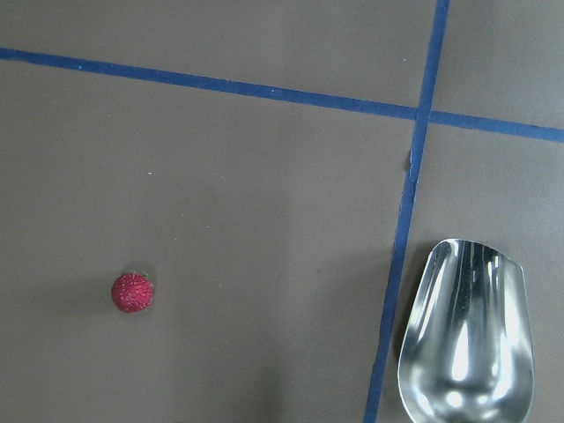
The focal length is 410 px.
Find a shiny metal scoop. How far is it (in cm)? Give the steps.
Location: (467, 339)
Opposite edges: (405, 330), (530, 330)
Span in pixels = 530 − 405 = 125 px
Real span ≈ 9.5 cm
Depth = focal length × real span ÷ span in pixels = 410 × 9.5 ÷ 125 = 31.2 cm
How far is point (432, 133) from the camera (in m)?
0.328
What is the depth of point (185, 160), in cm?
33.9
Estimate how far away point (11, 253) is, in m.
0.349
